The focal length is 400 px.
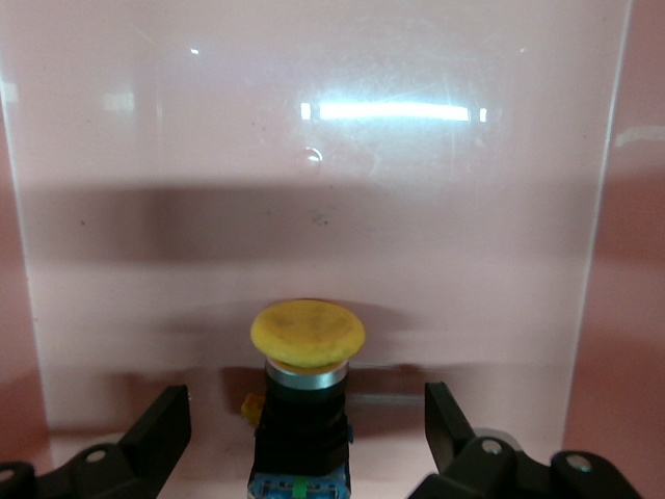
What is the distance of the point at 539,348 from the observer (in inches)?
6.28

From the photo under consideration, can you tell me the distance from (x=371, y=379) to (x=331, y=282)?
0.146ft

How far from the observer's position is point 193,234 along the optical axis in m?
0.15

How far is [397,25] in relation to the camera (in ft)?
0.44

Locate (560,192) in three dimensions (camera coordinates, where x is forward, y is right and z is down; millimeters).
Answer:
(146, 83, -21)

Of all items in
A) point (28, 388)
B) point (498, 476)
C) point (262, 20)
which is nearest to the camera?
point (498, 476)

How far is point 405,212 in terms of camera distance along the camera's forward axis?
5.84 inches

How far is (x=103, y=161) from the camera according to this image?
0.472ft

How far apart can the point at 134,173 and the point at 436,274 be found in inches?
4.64

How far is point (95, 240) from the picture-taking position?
15.0 cm

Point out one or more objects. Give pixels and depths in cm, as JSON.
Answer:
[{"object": "tray walls", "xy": [602, 238], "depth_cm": 14.5}]

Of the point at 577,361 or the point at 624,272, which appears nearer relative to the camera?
the point at 624,272

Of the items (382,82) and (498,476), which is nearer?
(498,476)

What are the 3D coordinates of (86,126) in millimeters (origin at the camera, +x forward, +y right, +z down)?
(141, -88, -44)

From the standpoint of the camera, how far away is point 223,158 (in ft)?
0.47

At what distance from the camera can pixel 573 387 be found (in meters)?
0.16

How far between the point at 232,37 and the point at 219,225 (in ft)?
0.21
